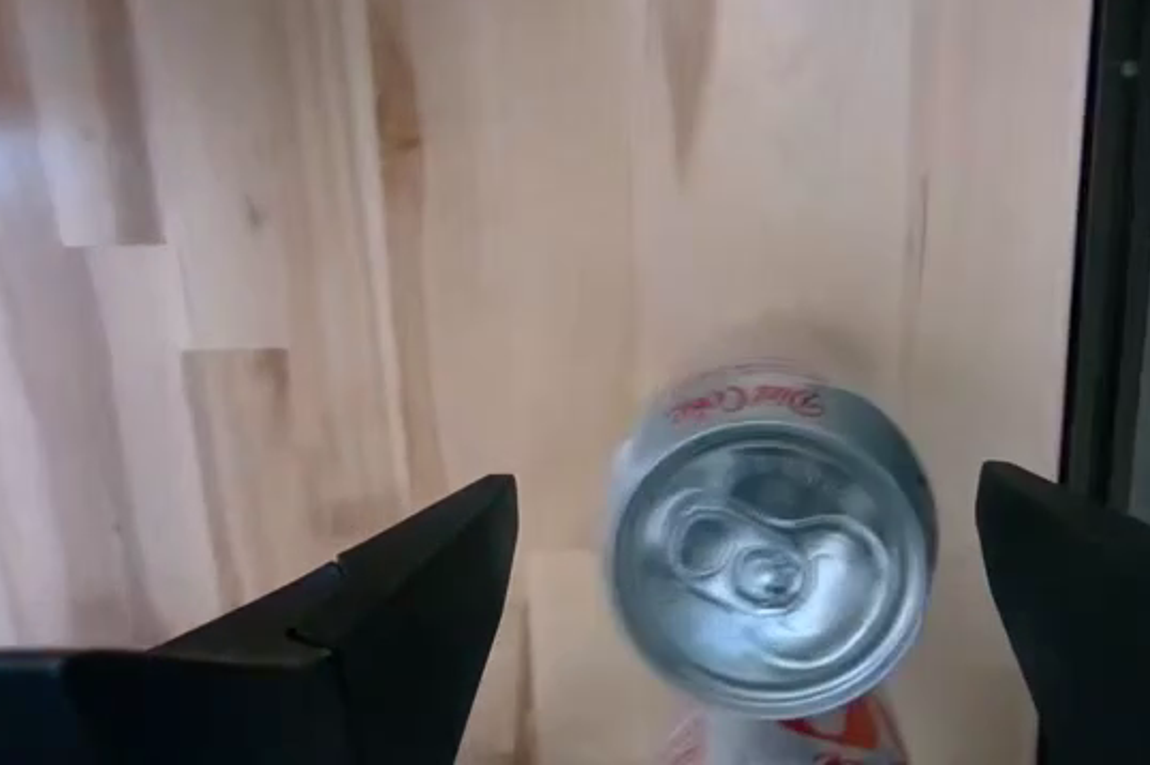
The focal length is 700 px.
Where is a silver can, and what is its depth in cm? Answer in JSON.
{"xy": [770, 543], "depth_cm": 12.7}
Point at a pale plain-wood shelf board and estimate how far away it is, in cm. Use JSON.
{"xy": [381, 223], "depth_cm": 24.6}
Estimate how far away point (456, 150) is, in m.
0.24
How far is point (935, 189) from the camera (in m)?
0.22
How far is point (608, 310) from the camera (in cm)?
24.3
